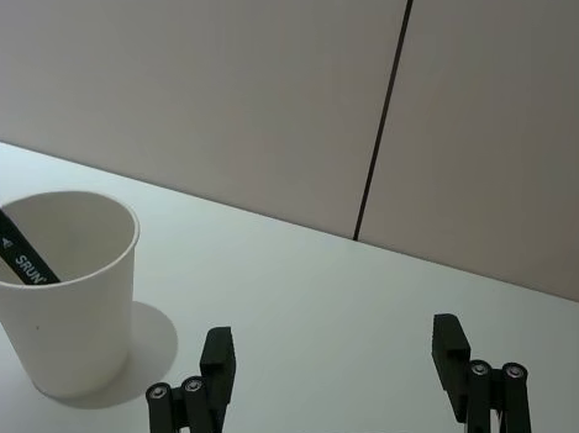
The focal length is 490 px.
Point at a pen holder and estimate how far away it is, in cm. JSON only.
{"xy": [53, 292], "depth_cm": 24.4}
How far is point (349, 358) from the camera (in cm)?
38.8
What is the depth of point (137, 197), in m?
0.50
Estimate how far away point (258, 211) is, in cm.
50.7
